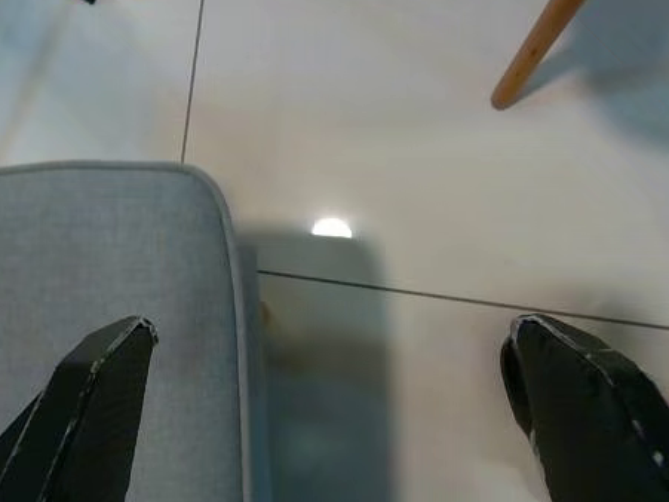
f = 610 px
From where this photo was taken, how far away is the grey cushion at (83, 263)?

approximately 347 millimetres

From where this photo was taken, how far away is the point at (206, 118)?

approximately 806 millimetres

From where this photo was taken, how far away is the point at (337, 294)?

approximately 757 millimetres

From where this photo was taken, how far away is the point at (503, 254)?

approximately 715 millimetres

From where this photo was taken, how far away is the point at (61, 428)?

approximately 73 millimetres

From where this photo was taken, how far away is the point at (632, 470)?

approximately 76 millimetres

